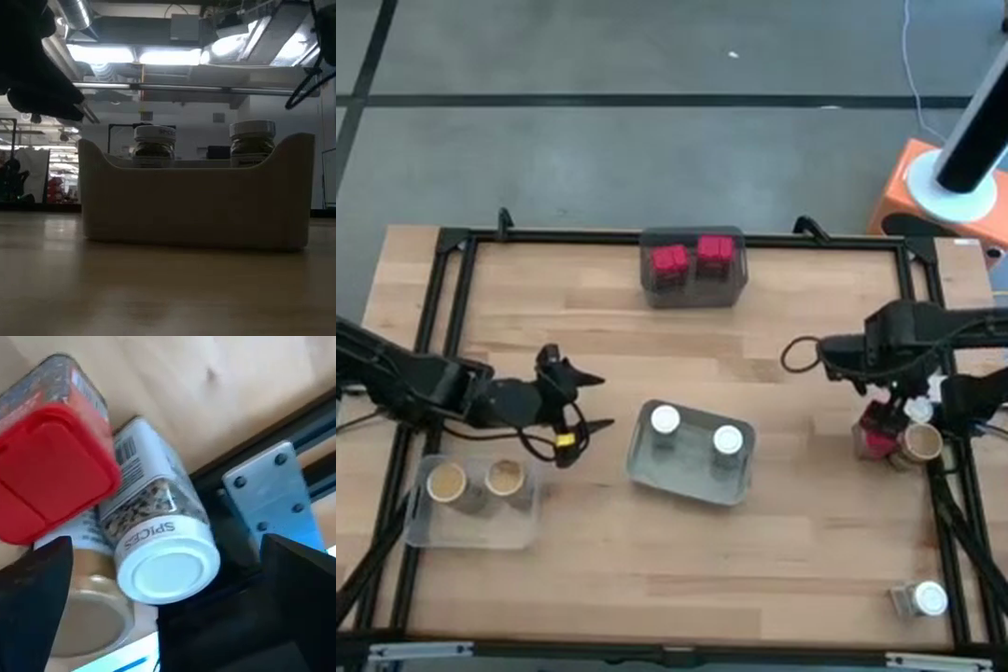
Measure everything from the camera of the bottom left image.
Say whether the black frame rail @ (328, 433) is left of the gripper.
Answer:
nope
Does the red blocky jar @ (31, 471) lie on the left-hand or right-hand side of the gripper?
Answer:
left
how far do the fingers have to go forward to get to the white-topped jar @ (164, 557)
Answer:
approximately 1.6 cm
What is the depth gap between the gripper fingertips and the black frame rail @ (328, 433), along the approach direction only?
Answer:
approximately 11.6 cm
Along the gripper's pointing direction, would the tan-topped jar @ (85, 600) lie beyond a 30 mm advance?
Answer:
nope
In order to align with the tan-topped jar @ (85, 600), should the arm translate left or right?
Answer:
left
